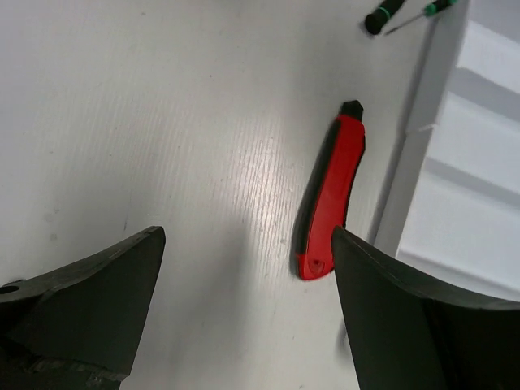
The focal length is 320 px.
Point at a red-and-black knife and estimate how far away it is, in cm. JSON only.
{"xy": [327, 194], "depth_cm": 25.9}
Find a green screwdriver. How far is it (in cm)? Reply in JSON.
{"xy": [434, 11], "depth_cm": 29.5}
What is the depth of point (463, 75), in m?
0.27
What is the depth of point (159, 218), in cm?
25.5
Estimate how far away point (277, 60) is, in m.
0.28
